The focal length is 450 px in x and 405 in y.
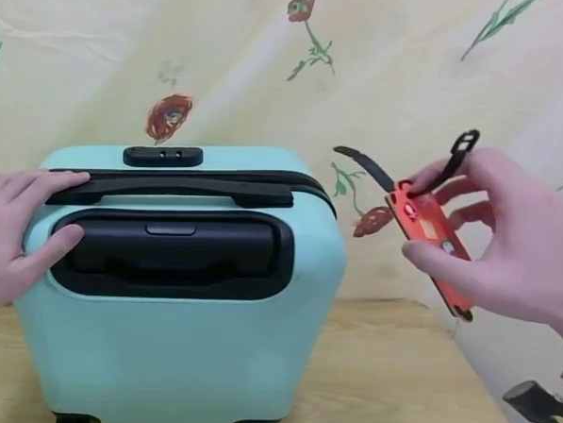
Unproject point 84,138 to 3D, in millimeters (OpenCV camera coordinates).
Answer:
(-252, -110, 553)

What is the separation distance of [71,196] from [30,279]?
0.09 metres

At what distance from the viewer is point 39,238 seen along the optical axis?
13.08 inches

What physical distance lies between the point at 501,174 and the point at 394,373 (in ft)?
1.71

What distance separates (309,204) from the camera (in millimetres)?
421

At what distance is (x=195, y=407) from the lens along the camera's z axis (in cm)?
49.7

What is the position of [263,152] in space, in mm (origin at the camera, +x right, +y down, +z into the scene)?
(-21, -69, 499)

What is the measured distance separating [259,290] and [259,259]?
3.3 cm

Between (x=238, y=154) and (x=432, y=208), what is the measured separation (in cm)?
19.1

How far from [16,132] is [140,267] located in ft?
1.06

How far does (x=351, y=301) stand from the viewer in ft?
3.04

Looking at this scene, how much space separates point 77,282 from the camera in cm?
35.1

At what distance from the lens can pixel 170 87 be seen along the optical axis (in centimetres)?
55.4

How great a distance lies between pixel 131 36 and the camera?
48.6 centimetres

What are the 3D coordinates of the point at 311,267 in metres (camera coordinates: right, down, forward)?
(0.024, 0.051, 0.390)

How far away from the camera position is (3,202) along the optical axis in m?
0.32

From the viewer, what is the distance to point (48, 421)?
0.56 meters

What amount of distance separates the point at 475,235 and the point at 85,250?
0.31 m
